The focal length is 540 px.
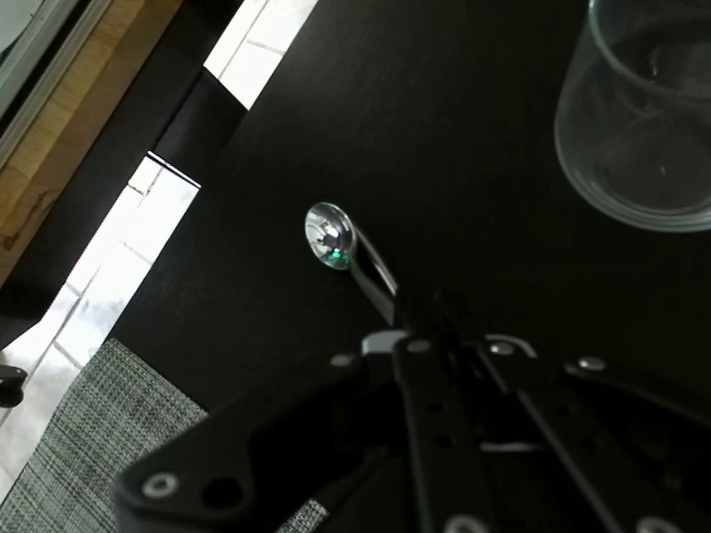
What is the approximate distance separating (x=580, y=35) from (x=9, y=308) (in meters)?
0.483

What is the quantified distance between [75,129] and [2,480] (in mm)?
1224

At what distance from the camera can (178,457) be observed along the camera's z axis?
8.9 centimetres

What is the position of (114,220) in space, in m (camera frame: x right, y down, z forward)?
(-0.626, -0.118, 1.381)

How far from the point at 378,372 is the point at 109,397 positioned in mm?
247

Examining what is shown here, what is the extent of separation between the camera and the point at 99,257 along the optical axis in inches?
53.90

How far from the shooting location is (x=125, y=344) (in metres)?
0.331

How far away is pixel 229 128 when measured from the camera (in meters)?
0.576

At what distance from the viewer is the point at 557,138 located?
0.271m

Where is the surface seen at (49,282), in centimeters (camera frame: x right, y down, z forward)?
(-28.1, 1.5, 48.6)

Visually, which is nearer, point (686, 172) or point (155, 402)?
point (686, 172)

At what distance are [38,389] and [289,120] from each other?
1302 mm

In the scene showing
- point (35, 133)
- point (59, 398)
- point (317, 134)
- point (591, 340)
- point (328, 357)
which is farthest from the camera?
point (59, 398)

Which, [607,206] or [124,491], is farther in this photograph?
[607,206]

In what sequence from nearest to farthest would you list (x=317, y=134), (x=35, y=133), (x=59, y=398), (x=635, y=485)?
(x=635, y=485), (x=317, y=134), (x=35, y=133), (x=59, y=398)

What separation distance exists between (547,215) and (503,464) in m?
0.193

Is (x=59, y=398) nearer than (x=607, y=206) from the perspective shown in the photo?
No

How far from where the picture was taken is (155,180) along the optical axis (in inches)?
53.83

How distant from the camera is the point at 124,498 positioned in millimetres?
78

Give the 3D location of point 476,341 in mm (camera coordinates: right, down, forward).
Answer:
(30, 19, 136)

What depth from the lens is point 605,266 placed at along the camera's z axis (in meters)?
0.250

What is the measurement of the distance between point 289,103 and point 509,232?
0.528ft

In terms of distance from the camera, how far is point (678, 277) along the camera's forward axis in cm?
23.9
